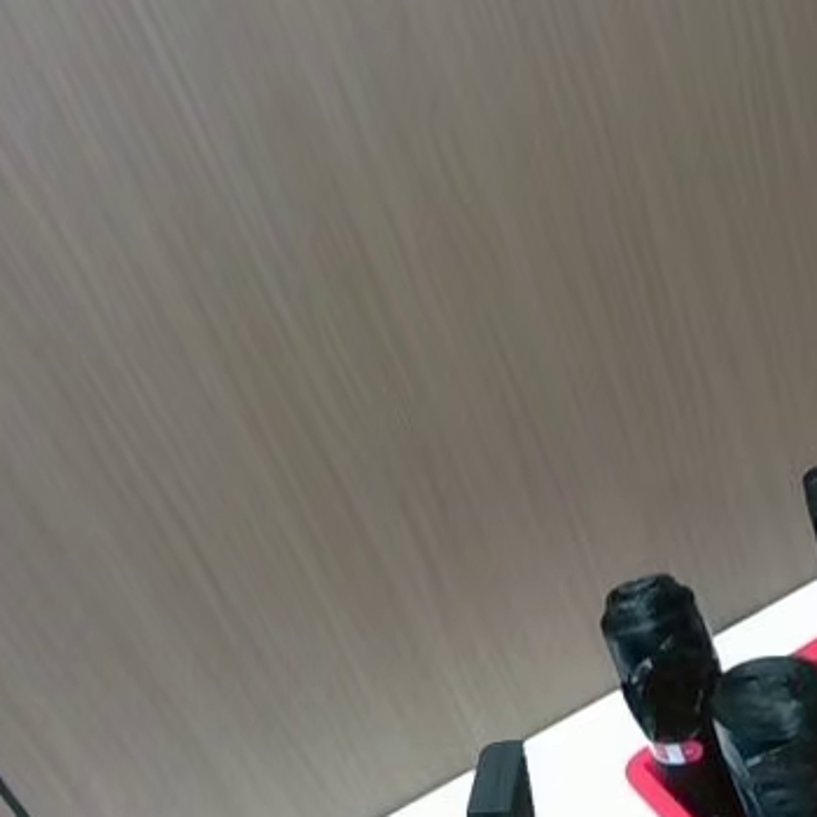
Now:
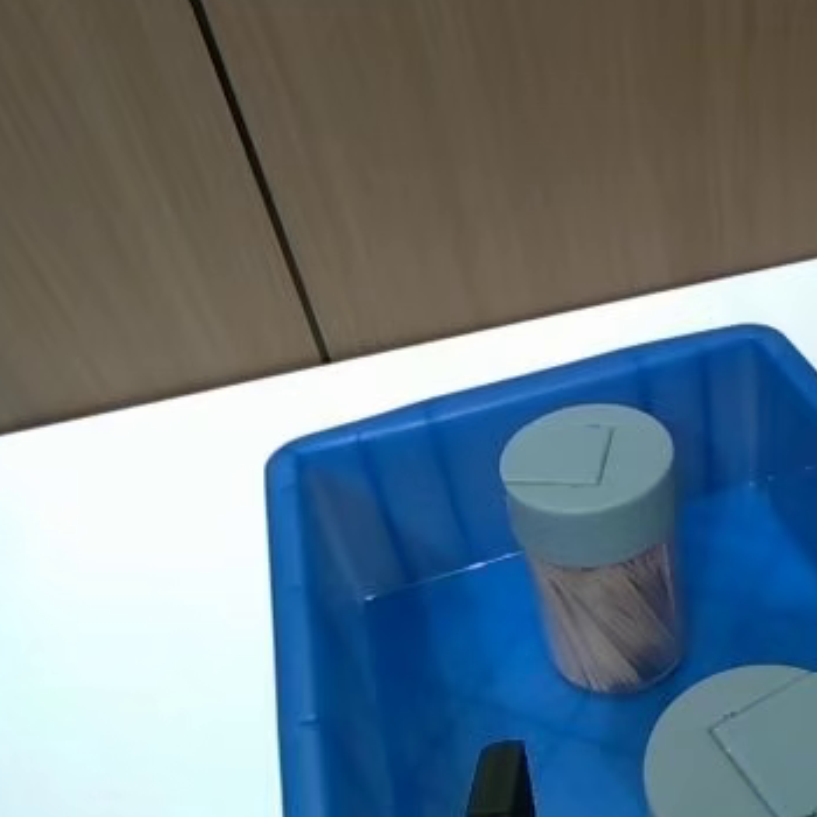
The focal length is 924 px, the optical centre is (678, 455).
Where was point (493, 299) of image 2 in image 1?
out of view
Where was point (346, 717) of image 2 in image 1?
out of view
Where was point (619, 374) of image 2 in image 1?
out of view
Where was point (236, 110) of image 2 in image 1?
[5, 779]
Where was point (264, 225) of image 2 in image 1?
out of view
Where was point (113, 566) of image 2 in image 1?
out of view
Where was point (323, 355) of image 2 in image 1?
out of view
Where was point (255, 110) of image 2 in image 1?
[20, 775]
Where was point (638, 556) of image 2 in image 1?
out of view
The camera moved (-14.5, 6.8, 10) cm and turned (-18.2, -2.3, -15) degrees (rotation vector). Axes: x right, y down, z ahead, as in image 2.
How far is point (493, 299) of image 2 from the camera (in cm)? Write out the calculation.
Match in image 1: out of view, so can't triangulate
Estimated depth ≈ 46.9 cm
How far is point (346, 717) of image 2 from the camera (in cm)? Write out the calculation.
Match in image 1: out of view, so can't triangulate
Estimated depth ≈ 22.4 cm
